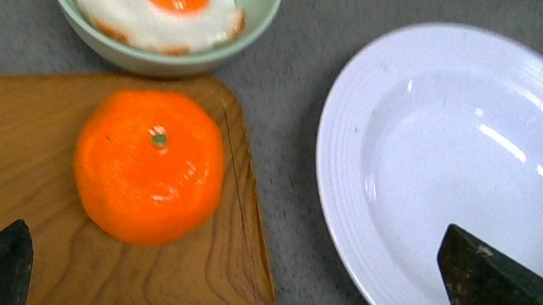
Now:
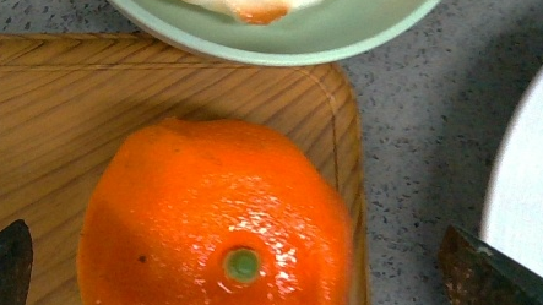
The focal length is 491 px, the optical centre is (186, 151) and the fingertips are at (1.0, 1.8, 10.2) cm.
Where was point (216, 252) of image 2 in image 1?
[146, 134]
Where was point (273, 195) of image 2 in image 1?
[177, 114]
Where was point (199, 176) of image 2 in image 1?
[137, 104]
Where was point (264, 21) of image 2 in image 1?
[176, 55]
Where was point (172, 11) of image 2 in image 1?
[124, 50]
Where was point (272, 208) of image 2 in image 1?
[177, 119]
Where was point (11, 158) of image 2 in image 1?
[31, 138]
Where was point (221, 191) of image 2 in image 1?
[149, 110]
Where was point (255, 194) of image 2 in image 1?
[167, 112]
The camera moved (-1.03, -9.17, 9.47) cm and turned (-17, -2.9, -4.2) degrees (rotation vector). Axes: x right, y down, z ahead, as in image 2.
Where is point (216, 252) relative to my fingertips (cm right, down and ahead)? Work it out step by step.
Same point in image 1: (146, 134)
Lens distortion: small
Corrected for the turn = (146, 134) rotated by (17, 2.9, 4.2) degrees = (177, -20)
Disparity in y = -20 − 252 = -272 px
Pixels from centre = -20 − 151 = -171 px
Depth = (focal length × move down − pixels from centre × move ahead) / disparity = (491 × (-9.17) − (-171) × 9.47) / (-272) = (-4502.47 − (-1619.37)) / (-272) = -2883.1 / (-272) = 10.6 cm
Right of the camera = (x − centre x) × depth / focal length = (216 − 186) × 10.6 / 491 = 0.6 cm
Down from the camera = (y − centre y) × depth / focal length = (252 − 151) × 10.6 / 491 = 2.2 cm
From the fingertips = (right, down, depth) − fingertips = (0.6, 2.2, 10.6) − (1.0, 1.8, 10.2) = (-0.4, 0.4, 0.4) cm
Would the fingertips close on that exact spot? yes
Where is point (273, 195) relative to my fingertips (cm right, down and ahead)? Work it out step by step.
Same point in image 1: (177, 114)
Lens distortion: small
Corrected for the turn = (177, 114) rotated by (17, 2.9, 4.2) degrees = (211, -40)
Disparity in y = -40 − 195 = -235 px
Pixels from centre = -40 − 151 = -191 px
Depth = (focal length × move down − pixels from centre × move ahead) / disparity = (491 × (-9.17) − (-191) × 9.47) / (-235) = (-4502.47 − (-1808.77)) / (-235) = -2693.7 / (-235) = 11.5 cm
Right of the camera = (x − centre x) × depth / focal length = (273 − 186) × 11.5 / 491 = 2.0 cm
Down from the camera = (y − centre y) × depth / focal length = (195 − 151) × 11.5 / 491 = 1.0 cm
From the fingertips = (right, down, depth) − fingertips = (2.0, 1.0, 11.5) − (1.0, 1.8, 10.2) = (1.0, -0.8, 1.3) cm
Would the fingertips close on that exact spot? maybe
